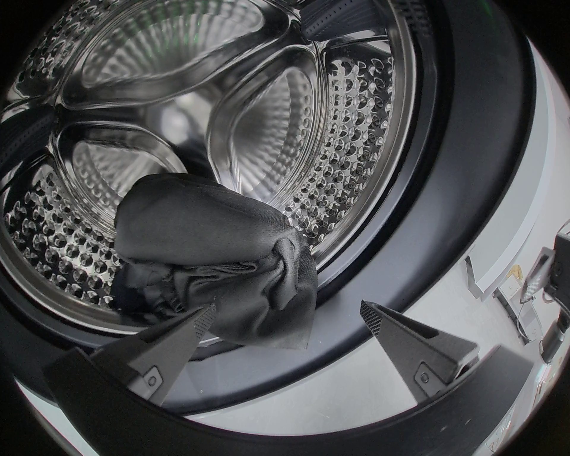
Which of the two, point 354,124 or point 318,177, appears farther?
point 318,177

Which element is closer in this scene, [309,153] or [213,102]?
[213,102]

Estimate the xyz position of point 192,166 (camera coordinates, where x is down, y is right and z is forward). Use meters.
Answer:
(-0.097, -0.143, 0.213)

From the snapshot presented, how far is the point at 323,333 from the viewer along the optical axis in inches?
4.57

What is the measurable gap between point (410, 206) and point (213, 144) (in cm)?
25.9

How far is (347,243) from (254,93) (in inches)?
10.25

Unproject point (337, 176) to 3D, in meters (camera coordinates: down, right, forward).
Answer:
(-0.095, 0.099, 0.269)

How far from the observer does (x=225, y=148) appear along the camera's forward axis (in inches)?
8.95

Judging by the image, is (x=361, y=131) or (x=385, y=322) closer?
(x=385, y=322)

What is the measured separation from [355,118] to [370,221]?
0.202 metres

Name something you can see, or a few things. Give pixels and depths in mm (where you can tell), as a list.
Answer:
- perforated drum [333,118]: 250 mm
- dark door seal [452,148]

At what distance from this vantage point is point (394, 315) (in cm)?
6.4

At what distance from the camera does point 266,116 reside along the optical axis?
24.3cm

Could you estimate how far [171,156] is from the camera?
192mm

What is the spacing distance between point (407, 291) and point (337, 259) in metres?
0.065

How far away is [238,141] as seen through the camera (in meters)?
0.237

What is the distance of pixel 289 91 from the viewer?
0.230 m

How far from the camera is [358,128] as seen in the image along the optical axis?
0.210 metres
